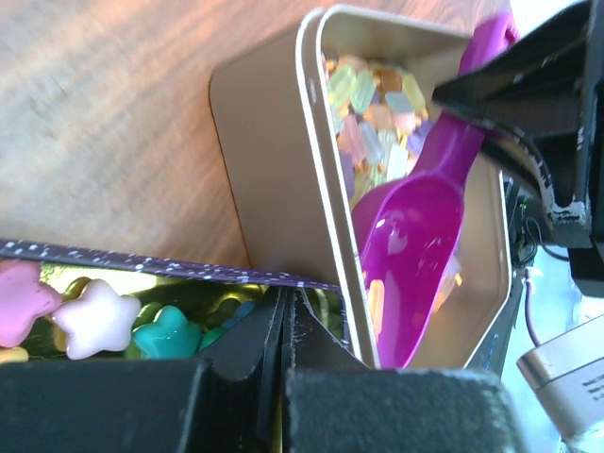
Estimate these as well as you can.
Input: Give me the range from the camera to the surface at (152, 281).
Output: 5.1 inches.
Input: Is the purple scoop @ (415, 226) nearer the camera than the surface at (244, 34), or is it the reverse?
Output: The surface at (244, 34).
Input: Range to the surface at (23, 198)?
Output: 4.3 inches.
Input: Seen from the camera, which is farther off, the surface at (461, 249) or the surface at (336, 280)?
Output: The surface at (461, 249).
